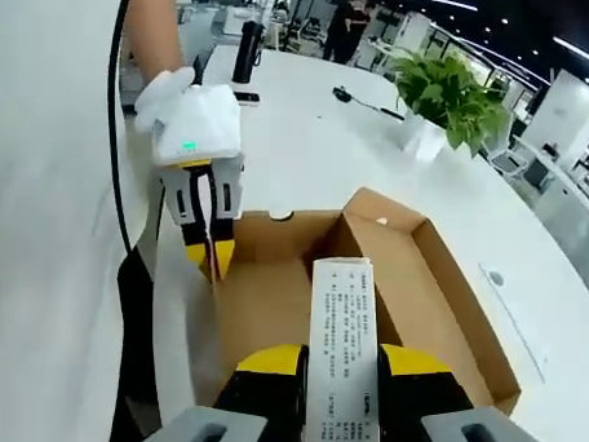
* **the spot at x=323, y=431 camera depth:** 7.6 cm
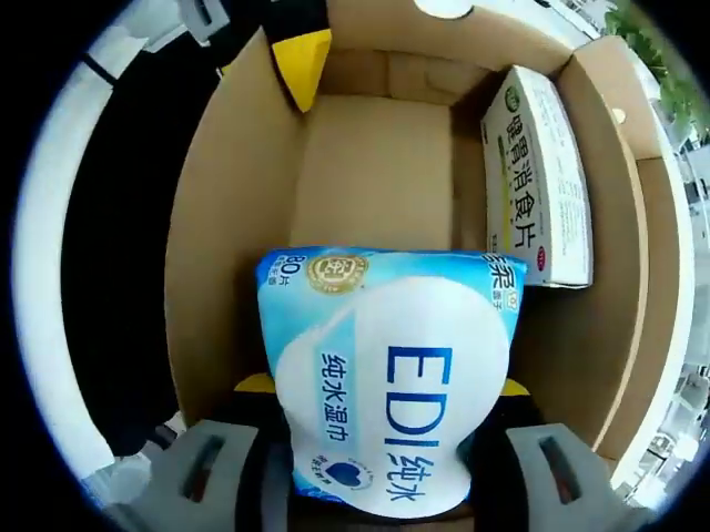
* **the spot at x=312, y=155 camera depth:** 13.2 cm
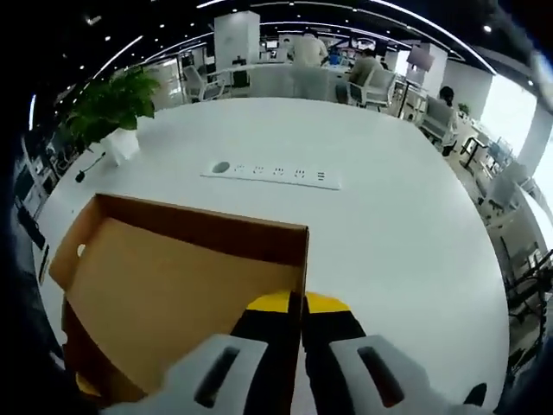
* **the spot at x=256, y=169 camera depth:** 36.6 cm
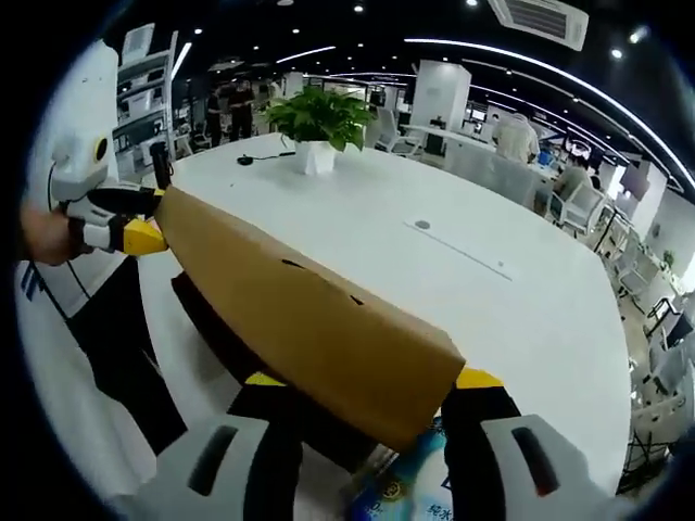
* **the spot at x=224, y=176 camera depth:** 74.1 cm
